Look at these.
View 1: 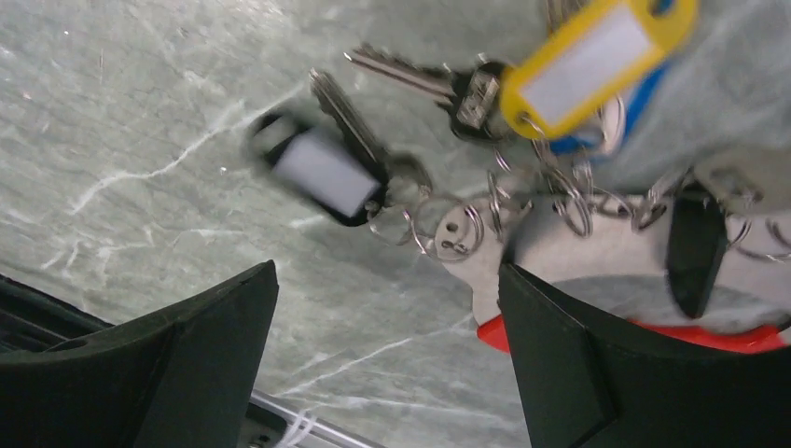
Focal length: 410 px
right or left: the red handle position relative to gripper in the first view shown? right
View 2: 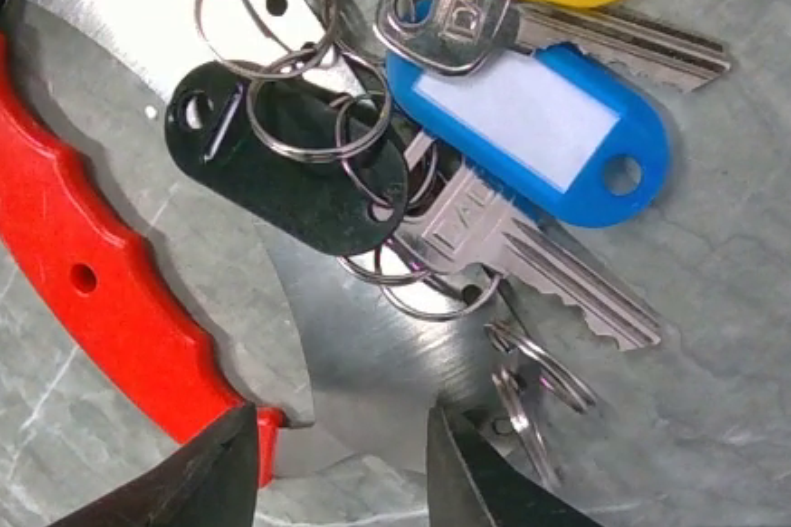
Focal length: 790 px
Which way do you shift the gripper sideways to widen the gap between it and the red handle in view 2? right
